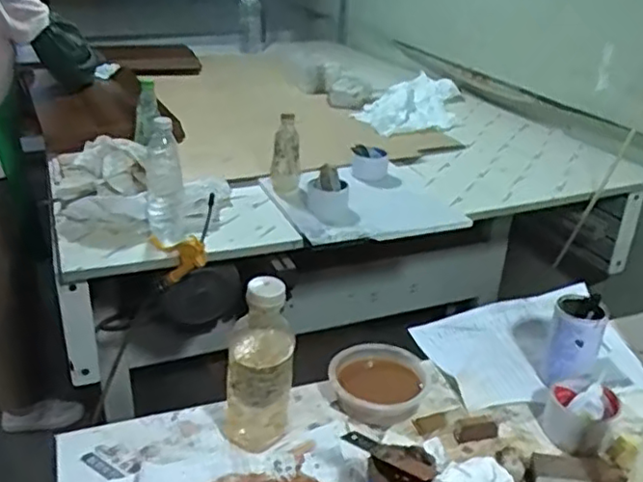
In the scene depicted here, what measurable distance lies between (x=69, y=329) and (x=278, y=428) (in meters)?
0.56

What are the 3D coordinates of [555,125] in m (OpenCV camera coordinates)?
(0.687, -0.338, 1.907)

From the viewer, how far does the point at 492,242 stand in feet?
6.29

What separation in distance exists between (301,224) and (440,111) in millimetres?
852

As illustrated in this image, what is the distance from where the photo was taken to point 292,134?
1.32 m

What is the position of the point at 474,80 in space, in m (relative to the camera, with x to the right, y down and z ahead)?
(0.529, -0.554, 2.246)

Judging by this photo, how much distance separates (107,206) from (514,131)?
3.878ft

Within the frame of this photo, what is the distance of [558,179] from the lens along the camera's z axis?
60.41 inches

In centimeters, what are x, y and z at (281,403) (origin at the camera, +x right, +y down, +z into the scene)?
(-4.5, 18.4, 73.5)

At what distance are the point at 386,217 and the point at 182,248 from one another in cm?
42.8

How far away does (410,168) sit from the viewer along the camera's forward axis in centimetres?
155.4

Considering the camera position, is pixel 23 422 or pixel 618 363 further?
pixel 23 422

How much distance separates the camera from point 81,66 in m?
1.84

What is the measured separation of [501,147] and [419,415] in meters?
1.08

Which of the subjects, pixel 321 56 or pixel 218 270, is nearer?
pixel 218 270

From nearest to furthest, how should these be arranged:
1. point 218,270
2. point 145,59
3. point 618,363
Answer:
point 618,363 → point 218,270 → point 145,59

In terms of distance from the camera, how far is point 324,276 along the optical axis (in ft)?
5.76

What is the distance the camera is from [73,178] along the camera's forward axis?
133.1 cm

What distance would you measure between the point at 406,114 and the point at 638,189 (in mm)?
655

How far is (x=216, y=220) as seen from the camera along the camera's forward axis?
4.044 ft

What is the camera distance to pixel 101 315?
1454 mm

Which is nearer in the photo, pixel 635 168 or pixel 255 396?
pixel 255 396

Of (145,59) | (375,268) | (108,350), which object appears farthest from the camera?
(145,59)
